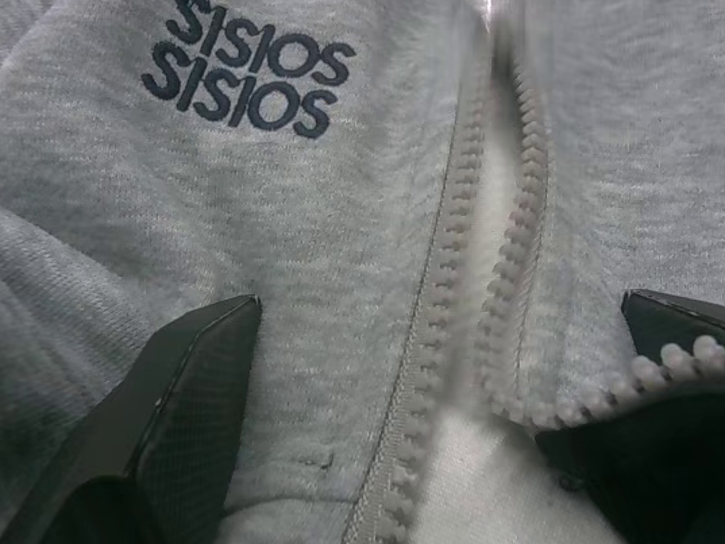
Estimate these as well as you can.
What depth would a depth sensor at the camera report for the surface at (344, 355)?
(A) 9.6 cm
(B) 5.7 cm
A
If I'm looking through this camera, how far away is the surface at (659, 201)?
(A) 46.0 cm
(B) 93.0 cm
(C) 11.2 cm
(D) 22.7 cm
C
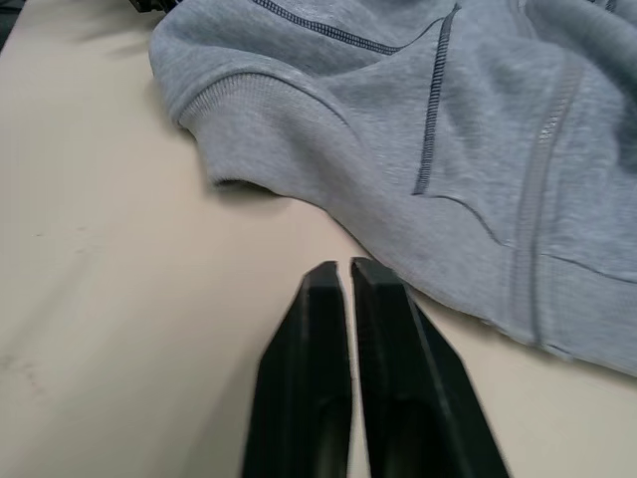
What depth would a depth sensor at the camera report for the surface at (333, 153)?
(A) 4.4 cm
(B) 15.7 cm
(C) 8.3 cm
B
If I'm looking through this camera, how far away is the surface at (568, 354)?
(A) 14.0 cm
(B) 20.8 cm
A
